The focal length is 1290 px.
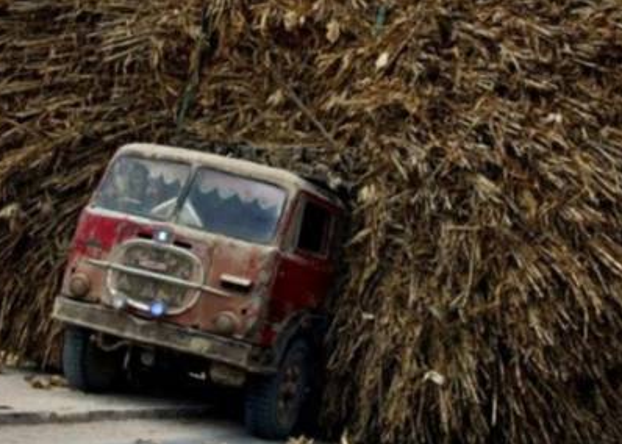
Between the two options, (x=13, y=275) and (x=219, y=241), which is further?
(x=13, y=275)

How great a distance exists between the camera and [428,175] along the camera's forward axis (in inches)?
411

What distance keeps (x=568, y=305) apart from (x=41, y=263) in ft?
16.6

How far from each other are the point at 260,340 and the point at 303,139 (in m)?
2.05

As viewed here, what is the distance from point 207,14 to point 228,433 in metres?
3.99

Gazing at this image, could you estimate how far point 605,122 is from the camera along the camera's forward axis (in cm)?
1063

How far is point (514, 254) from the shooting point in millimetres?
10096

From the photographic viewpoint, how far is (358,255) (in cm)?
1098

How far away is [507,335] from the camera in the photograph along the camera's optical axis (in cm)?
1019

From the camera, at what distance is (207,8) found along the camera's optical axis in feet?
40.0

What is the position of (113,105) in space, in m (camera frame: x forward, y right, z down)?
(12.27, -1.88, -1.10)

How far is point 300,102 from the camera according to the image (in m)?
11.7

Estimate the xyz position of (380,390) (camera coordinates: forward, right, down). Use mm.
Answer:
(10569, 565, 1364)

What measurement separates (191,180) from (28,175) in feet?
6.63

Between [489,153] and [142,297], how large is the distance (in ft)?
9.97

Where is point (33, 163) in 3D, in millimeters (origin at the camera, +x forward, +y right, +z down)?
(12125, -2596, -549)

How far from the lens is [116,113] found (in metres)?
12.3

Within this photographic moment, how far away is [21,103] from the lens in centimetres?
1240

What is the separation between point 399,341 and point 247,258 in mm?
1389

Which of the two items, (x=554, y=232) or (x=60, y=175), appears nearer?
(x=554, y=232)

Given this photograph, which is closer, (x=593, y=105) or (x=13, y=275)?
(x=593, y=105)
